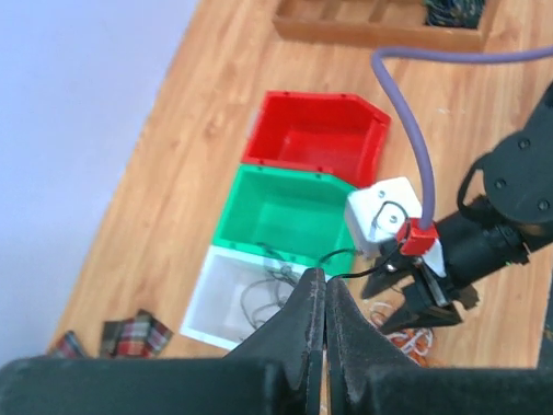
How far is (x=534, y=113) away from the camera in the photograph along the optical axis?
0.27m

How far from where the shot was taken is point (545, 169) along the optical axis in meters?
0.26

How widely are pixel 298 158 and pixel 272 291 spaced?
0.21 metres

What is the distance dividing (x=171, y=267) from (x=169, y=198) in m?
0.12

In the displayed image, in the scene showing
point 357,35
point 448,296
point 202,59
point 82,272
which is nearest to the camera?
point 448,296

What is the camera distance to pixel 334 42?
2.574ft

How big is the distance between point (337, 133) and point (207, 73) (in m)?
0.30

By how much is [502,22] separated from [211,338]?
606 millimetres

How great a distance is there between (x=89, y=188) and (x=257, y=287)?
1.140ft

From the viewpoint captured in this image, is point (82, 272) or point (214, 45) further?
point (214, 45)

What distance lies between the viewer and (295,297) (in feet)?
0.39

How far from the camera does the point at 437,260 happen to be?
32.8 cm

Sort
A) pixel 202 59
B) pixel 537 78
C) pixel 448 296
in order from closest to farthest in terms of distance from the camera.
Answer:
pixel 448 296
pixel 537 78
pixel 202 59

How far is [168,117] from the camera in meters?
0.88

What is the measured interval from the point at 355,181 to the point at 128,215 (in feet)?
1.35

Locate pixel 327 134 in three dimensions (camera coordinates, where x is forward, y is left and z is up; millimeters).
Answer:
(724, -80, 112)

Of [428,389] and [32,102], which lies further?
[32,102]

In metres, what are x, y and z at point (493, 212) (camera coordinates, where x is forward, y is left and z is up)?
(0.311, -0.149, -0.004)

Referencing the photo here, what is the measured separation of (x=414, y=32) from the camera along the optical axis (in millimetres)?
681

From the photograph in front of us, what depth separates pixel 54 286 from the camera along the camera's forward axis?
0.79 m

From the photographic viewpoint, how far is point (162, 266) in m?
0.76

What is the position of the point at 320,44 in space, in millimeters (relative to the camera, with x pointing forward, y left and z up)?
(801, -75, 274)

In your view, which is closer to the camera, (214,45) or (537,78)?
(537,78)
